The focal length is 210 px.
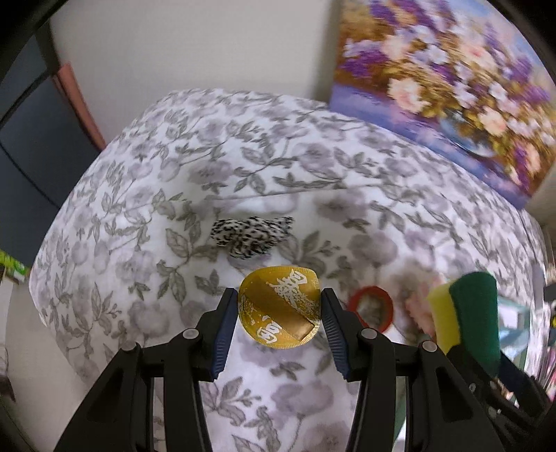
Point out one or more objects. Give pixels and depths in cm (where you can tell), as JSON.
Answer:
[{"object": "floral blanket", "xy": [209, 156], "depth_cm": 33.6}, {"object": "red ring", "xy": [372, 309]}, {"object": "leopard-print scrunchie", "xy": [250, 236], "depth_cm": 21.5}, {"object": "round gold padded charm", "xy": [278, 313], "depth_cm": 10.9}]

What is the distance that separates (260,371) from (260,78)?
0.60 meters

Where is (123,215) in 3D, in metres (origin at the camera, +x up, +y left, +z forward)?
(0.040, 0.257, 0.289)

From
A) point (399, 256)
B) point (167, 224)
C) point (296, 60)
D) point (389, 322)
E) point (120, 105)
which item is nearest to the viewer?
point (389, 322)

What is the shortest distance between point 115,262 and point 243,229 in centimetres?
21.8

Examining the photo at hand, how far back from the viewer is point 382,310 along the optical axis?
8.64 inches

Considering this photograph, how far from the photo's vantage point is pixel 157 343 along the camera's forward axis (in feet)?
0.68

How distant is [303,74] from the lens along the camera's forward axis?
39.4 centimetres

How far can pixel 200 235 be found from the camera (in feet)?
0.88

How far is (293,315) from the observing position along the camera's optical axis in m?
0.11

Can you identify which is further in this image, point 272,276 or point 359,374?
point 272,276

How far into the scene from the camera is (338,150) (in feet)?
1.09

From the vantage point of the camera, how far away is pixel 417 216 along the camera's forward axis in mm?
273

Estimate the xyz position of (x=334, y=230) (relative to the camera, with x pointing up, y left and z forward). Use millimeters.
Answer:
(10, -74, 267)

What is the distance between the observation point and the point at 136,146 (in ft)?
1.23

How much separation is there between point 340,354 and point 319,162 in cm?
30.1

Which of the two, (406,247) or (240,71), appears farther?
(240,71)

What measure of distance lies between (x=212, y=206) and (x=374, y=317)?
0.24 m
